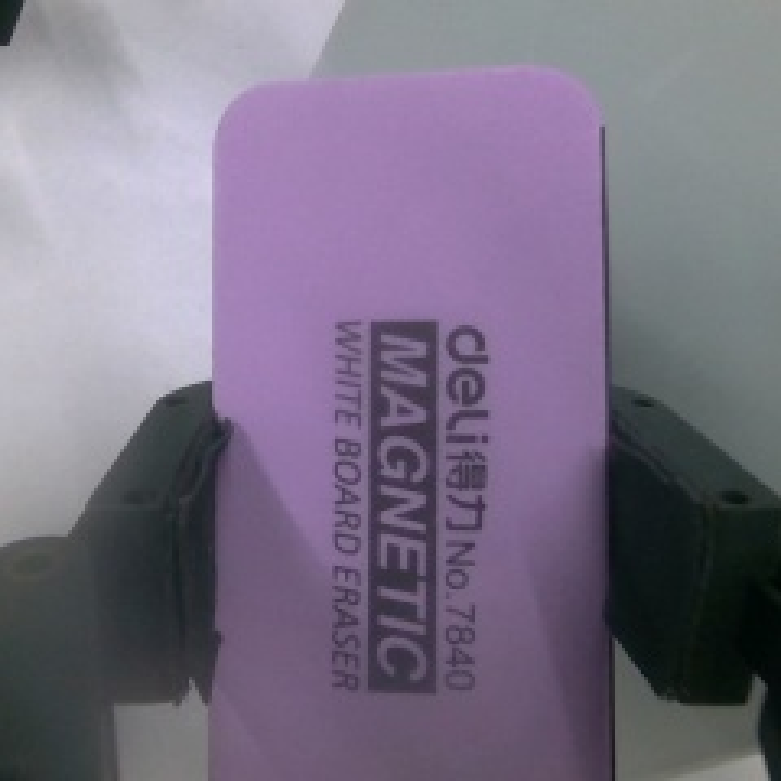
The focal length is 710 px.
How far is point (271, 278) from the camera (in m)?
0.092
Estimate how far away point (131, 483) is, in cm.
7.6
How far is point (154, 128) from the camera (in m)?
0.289
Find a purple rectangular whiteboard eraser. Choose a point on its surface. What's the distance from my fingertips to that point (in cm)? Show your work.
Where the fingertips would meet: at (392, 444), depth ≈ 11.2 cm
Purple rectangular whiteboard eraser: at (411, 668), depth ≈ 8.7 cm
Forward = object depth - fingertip depth = 8.7 - 11.2 = -2.5 cm
Right of the fingertips ≈ 0.0 cm
Down from the fingertips ≈ 2.6 cm
Straight-line distance = √(forward² + right² + down²) = √((-2.5)² + 0.0² + 2.6²) = 3.6 cm
